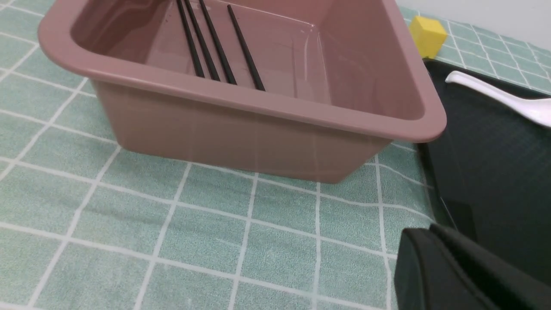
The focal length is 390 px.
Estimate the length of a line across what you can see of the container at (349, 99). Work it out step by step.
Real size ≈ 19.7 cm
Edges: (96, 91), (435, 91)
Size in the image = 435 − 96 = 339 px
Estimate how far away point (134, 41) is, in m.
0.30
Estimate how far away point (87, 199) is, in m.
0.22
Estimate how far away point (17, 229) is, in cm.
20.1
